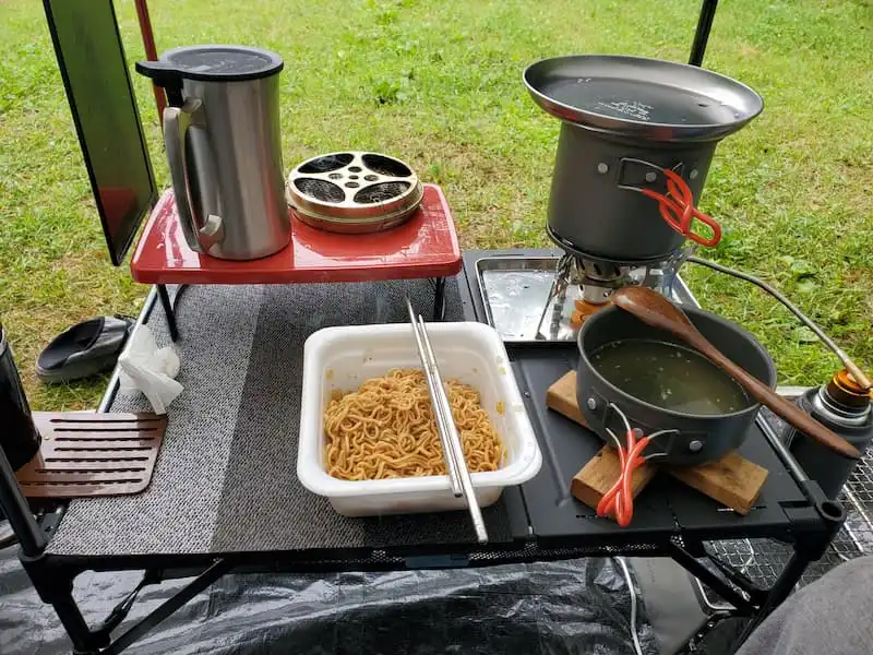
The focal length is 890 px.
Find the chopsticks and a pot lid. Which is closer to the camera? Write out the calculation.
Chopsticks: at (445, 425), depth ~ 63.8 cm
Pot lid: at (641, 96), depth ~ 81.9 cm
Depths: 63.8 < 81.9
Closer to the camera: chopsticks
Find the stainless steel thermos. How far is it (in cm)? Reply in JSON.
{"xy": [224, 147], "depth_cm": 71.5}
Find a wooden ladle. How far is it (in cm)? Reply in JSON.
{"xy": [701, 344], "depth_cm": 70.2}
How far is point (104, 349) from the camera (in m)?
1.096
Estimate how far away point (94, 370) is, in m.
1.108
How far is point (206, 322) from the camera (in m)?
0.877
